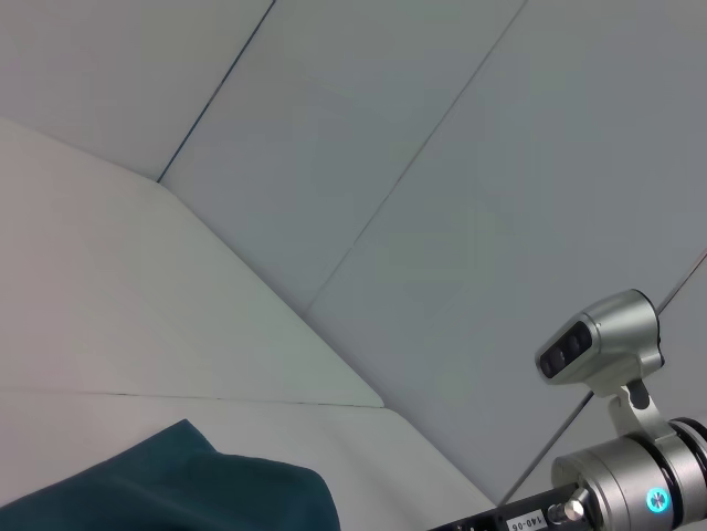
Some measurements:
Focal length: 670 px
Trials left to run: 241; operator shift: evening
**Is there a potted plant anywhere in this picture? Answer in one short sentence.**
No, there is no potted plant in view.

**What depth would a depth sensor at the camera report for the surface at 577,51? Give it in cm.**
84.4

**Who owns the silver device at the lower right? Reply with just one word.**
Unknown

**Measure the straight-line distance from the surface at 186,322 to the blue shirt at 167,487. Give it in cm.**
27.9

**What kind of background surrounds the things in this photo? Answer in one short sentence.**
The background is made of plain, pale panels with thin seams between them.

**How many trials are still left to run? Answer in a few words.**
241 trials

